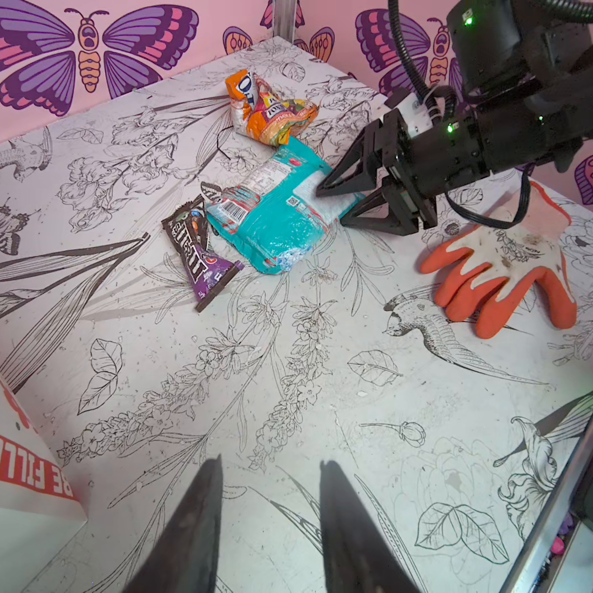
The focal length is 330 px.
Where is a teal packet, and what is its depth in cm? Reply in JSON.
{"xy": [270, 217], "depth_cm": 37.4}
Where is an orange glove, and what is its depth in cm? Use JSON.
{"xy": [513, 258], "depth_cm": 36.3}
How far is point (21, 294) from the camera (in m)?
0.34
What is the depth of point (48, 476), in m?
0.22
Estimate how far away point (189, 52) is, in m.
0.60
